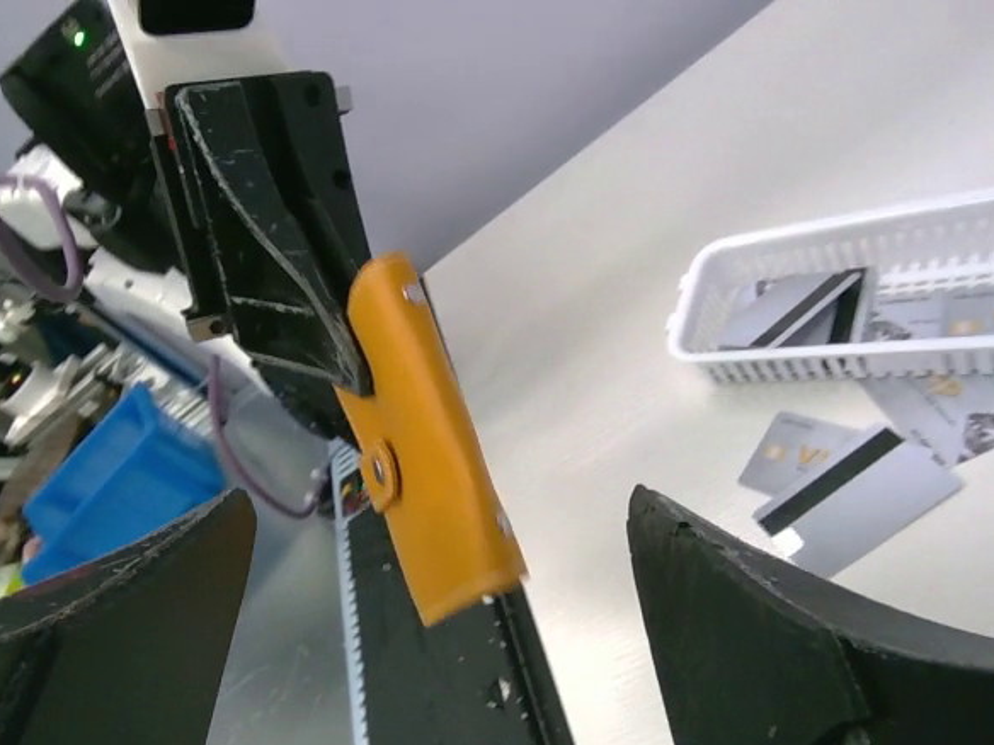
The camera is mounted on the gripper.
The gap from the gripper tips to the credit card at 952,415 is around 0.324 metres.
